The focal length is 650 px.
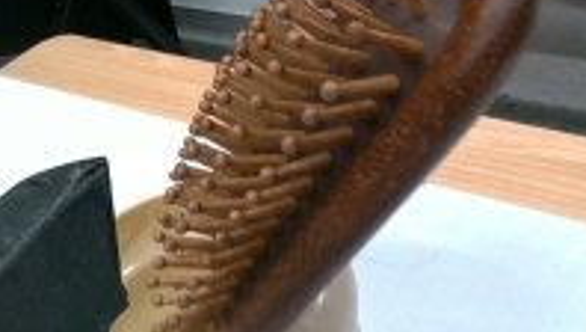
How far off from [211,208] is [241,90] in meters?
0.026

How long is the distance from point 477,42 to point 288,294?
65 millimetres

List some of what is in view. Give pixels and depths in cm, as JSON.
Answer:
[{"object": "brush", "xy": [380, 120], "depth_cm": 10.7}]

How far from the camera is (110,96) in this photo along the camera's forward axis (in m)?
0.507

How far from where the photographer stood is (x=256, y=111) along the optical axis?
12.4cm

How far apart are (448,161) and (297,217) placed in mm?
284

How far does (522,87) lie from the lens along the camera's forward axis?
1.445 meters

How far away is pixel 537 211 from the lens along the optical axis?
1.074 ft

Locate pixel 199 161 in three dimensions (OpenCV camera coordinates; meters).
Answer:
(-0.020, -0.001, 0.141)

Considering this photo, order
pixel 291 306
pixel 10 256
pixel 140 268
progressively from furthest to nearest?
pixel 140 268 > pixel 291 306 > pixel 10 256

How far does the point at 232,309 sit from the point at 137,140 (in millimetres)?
295

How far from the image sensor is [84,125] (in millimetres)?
448

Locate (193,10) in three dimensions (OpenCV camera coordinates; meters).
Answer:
(-0.270, -0.429, 1.781)

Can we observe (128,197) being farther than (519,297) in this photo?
Yes

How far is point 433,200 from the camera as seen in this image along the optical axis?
34.4 centimetres

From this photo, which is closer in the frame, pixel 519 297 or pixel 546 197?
pixel 519 297

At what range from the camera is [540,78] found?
1460 millimetres

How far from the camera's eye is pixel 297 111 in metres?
0.115
